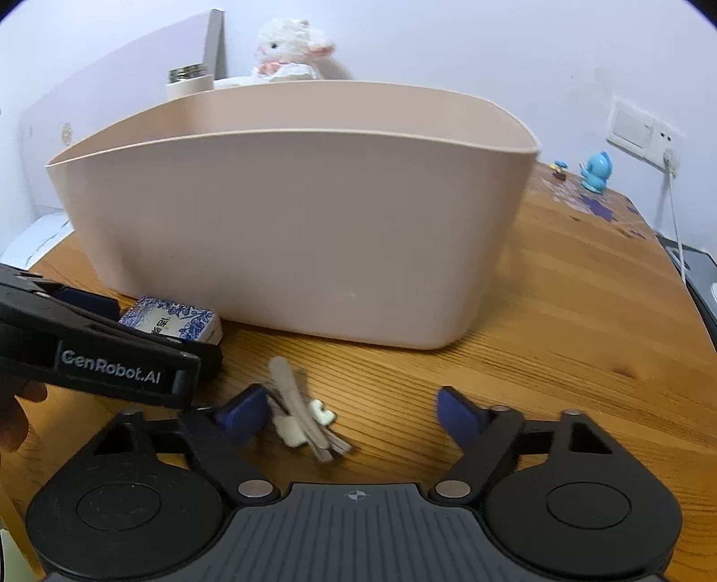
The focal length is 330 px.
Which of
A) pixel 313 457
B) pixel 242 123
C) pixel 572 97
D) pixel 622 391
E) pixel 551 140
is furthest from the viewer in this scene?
pixel 551 140

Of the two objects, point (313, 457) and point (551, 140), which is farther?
point (551, 140)

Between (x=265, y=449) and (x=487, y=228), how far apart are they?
0.135m

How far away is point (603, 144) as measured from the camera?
0.418 m

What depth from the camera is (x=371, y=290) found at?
145mm

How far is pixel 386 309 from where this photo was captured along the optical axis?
153 mm

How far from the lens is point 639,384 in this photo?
167 millimetres

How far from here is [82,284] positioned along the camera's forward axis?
224mm

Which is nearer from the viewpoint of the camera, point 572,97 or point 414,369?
point 414,369

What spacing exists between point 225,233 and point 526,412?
0.567 feet

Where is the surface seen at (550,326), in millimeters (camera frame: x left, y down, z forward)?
(-133, 9, 204)

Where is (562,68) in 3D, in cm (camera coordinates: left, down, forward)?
(-34.1, -41.2, 36.5)

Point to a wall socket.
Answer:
(641, 132)

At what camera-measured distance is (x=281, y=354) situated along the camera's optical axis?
0.182 meters

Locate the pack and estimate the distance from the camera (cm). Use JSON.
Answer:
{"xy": [175, 320], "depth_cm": 16.7}

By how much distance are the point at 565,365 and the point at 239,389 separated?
193 mm

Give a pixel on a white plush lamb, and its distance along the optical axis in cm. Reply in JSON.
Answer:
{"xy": [291, 53], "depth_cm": 42.5}

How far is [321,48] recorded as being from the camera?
0.420m

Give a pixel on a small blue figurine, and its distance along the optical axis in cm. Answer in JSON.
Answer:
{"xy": [596, 172], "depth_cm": 40.1}

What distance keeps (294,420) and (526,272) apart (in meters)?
0.210

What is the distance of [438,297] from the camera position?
0.473ft
